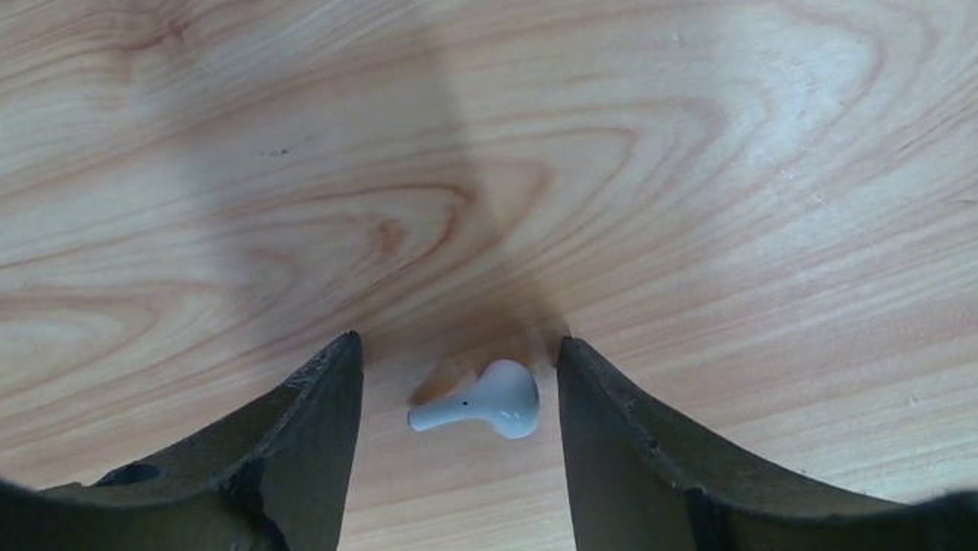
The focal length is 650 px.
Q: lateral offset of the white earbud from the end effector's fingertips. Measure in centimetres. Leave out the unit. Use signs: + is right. +0.9
